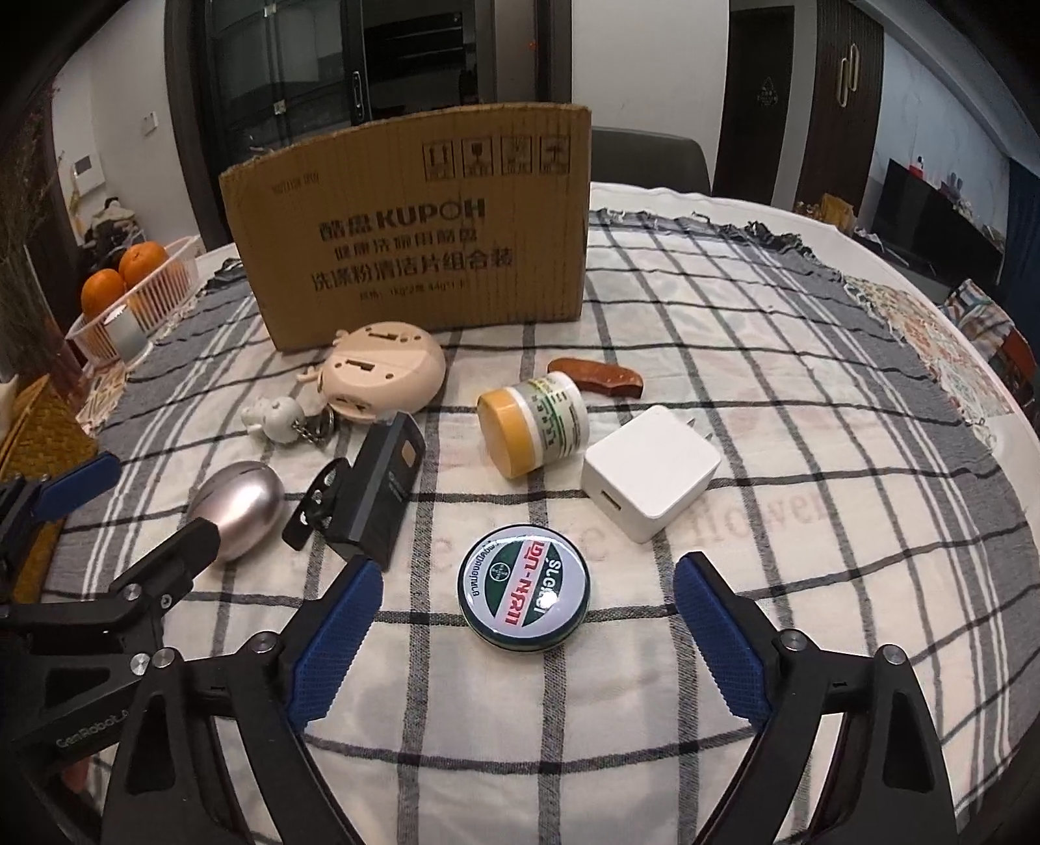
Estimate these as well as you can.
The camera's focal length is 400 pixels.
Operator: Measure the width of the round tin from the image.
[A] 1.3 in
[B] 1.9 in
Robot: [B]
Operator: Where along the depth axis is the round tin, counting from the camera?
[A] 5.3 in
[B] 12.4 in
[C] 8.1 in
Robot: [A]
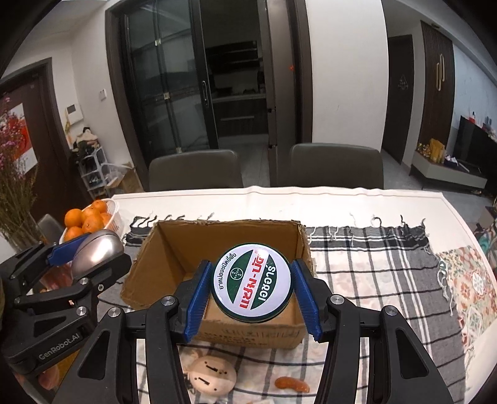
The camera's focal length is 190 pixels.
Operator: Where along the depth axis is the round tin, counting from the camera?
[A] 5.9 in
[B] 3.9 in
Robot: [B]
